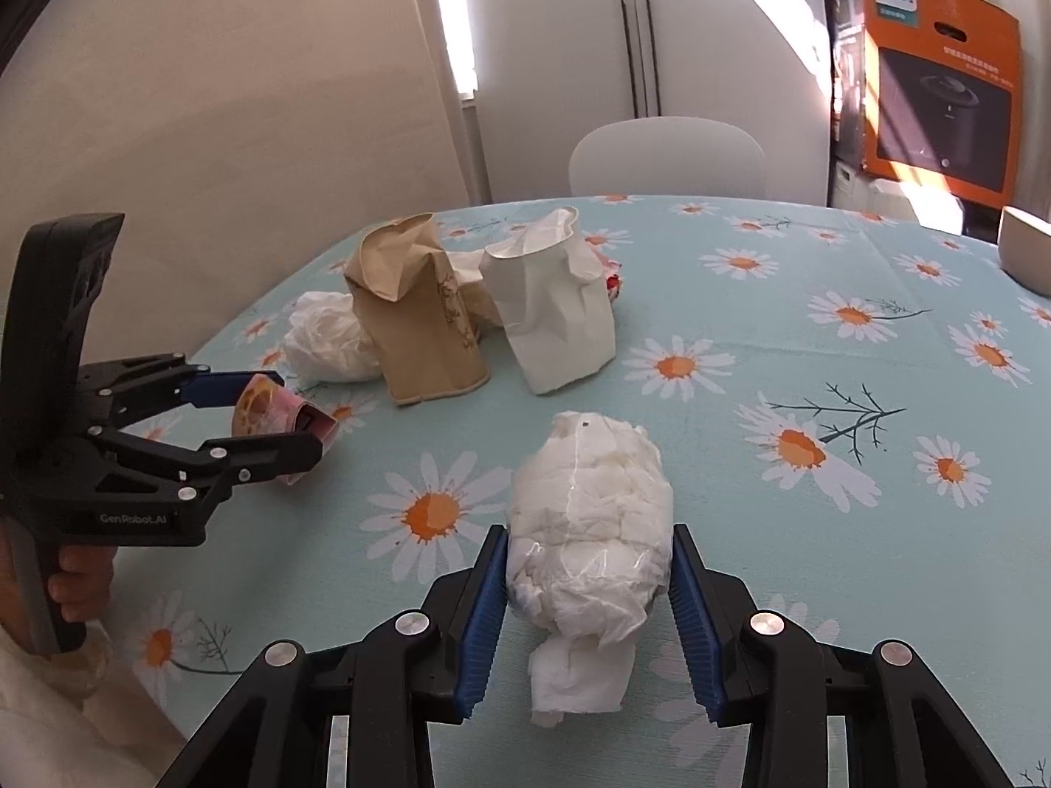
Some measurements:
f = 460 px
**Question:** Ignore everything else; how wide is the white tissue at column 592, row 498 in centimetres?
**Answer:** About 3.8 cm, judging by the image.

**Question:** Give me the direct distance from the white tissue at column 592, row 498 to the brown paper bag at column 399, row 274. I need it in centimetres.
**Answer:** Looks like 15.2 cm.

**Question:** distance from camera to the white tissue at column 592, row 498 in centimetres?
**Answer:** I'd say 10.9 cm.

